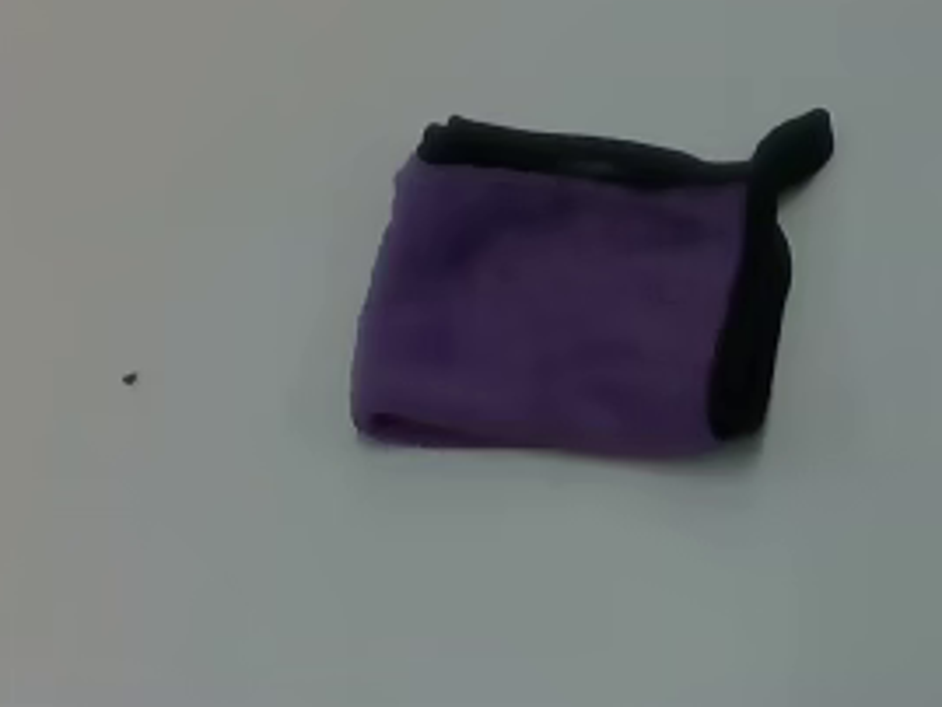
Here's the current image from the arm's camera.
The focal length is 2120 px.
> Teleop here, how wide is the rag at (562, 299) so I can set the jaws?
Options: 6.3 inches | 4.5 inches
4.5 inches
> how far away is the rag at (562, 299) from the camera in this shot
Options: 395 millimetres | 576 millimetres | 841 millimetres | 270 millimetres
576 millimetres
